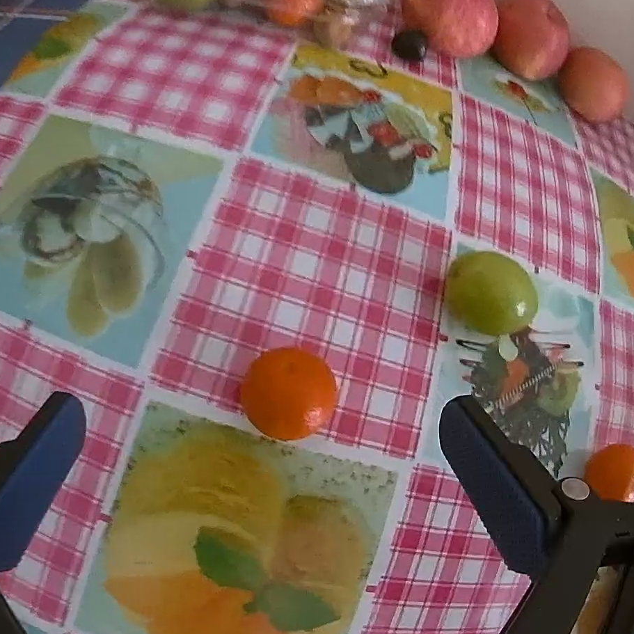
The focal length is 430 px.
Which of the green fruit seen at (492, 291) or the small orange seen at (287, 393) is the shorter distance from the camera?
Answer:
small orange
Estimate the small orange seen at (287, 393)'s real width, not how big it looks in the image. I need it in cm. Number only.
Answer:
3.6
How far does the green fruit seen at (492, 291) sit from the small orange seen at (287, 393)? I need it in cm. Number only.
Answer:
10.3
